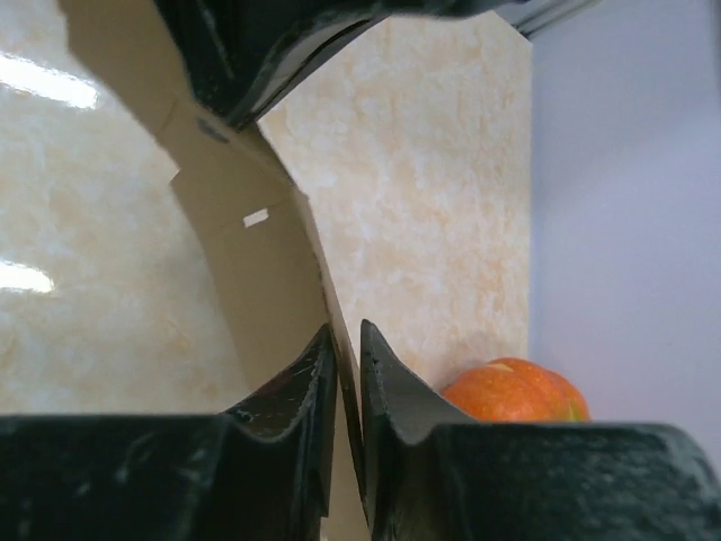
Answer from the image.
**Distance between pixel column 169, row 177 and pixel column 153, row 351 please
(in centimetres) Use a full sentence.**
Pixel column 153, row 351 lies at a distance from pixel column 169, row 177 of about 14.4 centimetres.

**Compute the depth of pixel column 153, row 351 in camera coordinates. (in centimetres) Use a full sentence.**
In camera coordinates, pixel column 153, row 351 has a depth of 35.3 centimetres.

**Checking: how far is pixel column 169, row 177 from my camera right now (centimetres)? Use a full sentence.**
From where the picture was taken, pixel column 169, row 177 is about 37.0 centimetres away.

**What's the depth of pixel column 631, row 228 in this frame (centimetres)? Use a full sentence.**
The distance between the lens and pixel column 631, row 228 is 60.6 centimetres.

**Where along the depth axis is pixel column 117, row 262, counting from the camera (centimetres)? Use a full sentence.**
The depth of pixel column 117, row 262 is 34.1 centimetres.

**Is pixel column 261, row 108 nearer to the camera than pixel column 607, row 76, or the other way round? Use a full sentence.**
Pixel column 607, row 76 and pixel column 261, row 108 differ in depth, and the closer of them is pixel column 261, row 108.

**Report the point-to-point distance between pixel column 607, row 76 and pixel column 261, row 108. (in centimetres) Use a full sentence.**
The actual distance between pixel column 607, row 76 and pixel column 261, row 108 is close to 70.1 centimetres.

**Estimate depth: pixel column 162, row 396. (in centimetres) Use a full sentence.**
The distance from the camera to pixel column 162, row 396 comes out to 35.4 centimetres.

